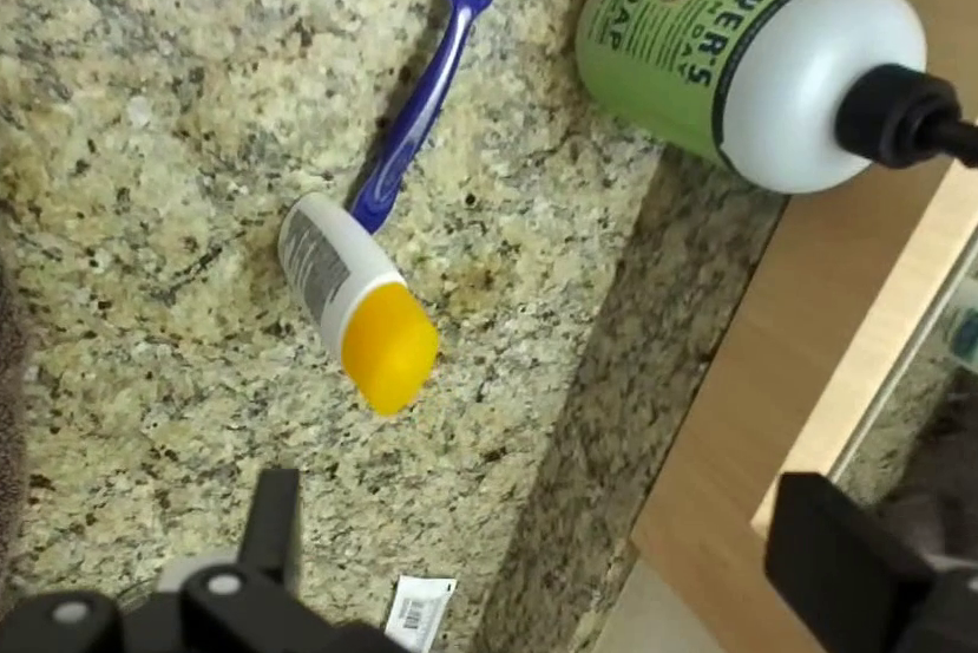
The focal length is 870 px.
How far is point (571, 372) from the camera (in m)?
0.470
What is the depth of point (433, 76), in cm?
32.4
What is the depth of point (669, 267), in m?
0.408
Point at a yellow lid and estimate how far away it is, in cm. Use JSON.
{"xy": [392, 341], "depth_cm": 27.6}
